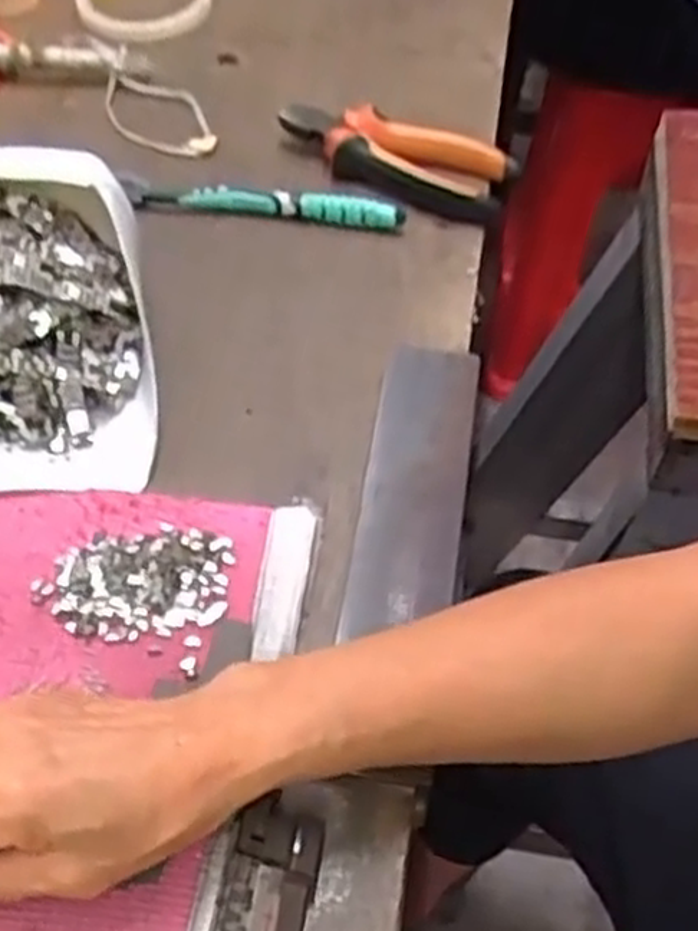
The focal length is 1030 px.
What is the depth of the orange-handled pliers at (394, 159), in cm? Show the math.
Edge pixels: (277, 119), (502, 187)
Actual size across the line of sight ≈ 14.6 cm
Size in pixels = √((502 - 277)² + (187 - 119)²) = 235 px
Distance from the camera = focal length · actual size / size in pixels = 1030 · 14.6 / 235 = 64.0 cm
